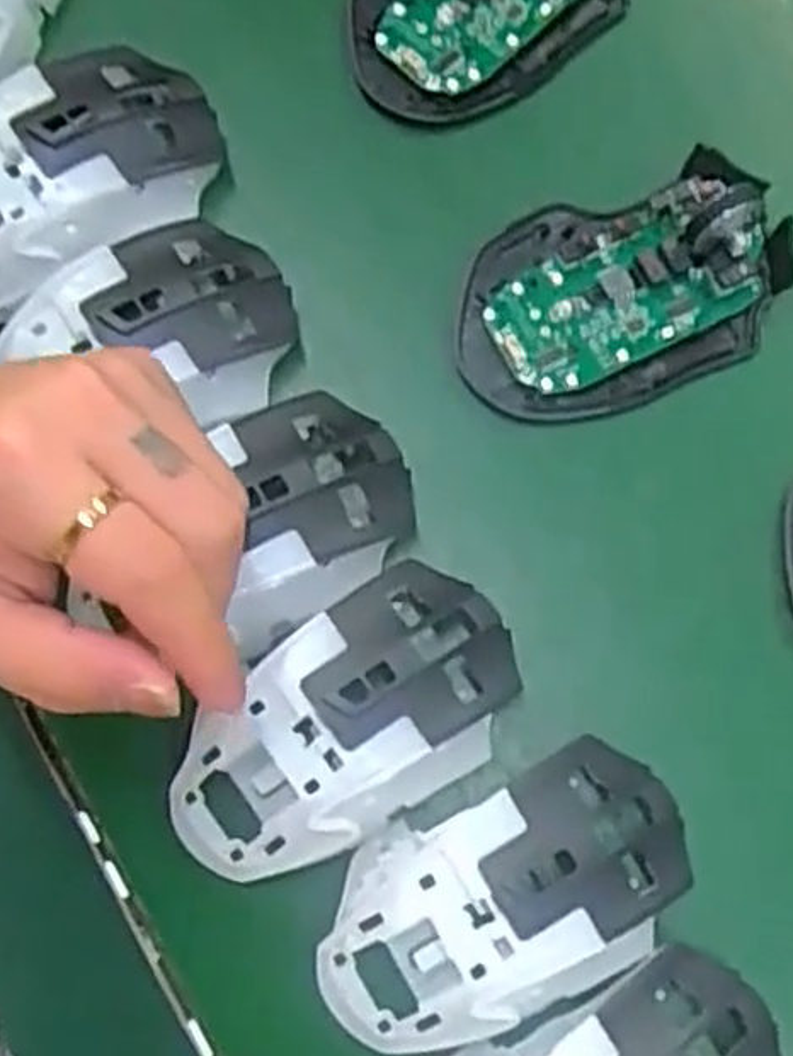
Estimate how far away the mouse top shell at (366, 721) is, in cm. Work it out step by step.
Opposite edges: (175, 835), (500, 616)
Actual size ≈ 12.1 cm
Size in pixels = sqrt((500 - 175)^2 + (835 - 616)^2) = 392 px
Focal length ≈ 1190 px
Depth = focal length * actual size / size in pixels = 1190 * 12.1 / 392 = 36.7 cm
